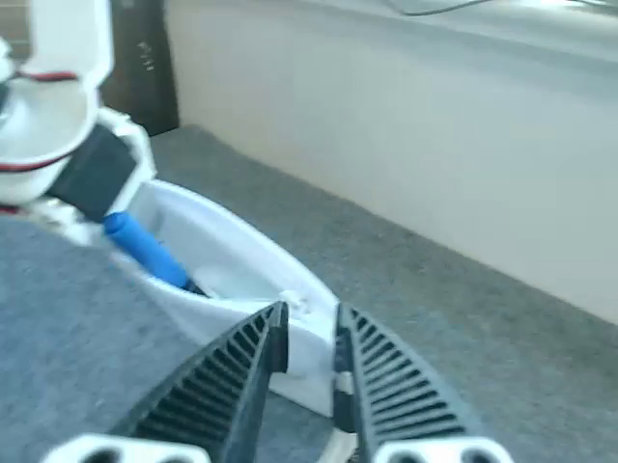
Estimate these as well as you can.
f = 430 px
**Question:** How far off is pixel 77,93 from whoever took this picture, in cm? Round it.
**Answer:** 15cm

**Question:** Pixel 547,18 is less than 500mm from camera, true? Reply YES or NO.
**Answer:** YES

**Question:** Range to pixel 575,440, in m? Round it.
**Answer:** 0.33m

